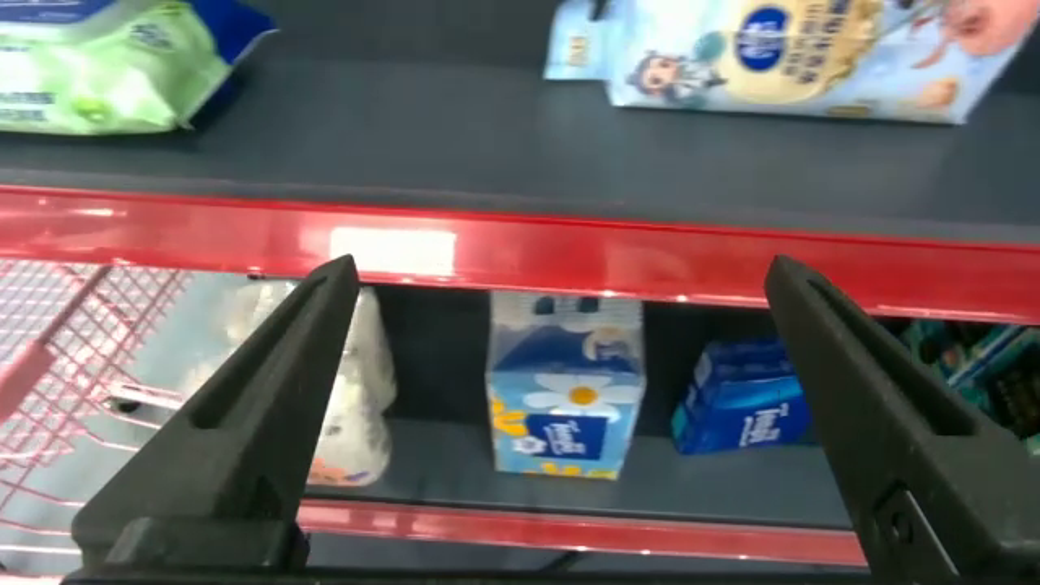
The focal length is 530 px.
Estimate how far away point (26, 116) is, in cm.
26.1
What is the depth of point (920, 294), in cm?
24.9
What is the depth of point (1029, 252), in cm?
23.9
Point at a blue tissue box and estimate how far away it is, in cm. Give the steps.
Pixel: (564, 358)
Opposite edges: (486, 381), (642, 391)
Size in pixels = sqrt((642 - 486)^2 + (391 - 381)^2) = 156 px
Physical size: about 12.5 cm
Distance = focal length * physical size / size in pixels = 530 * 12.5 / 156 = 42.5 cm
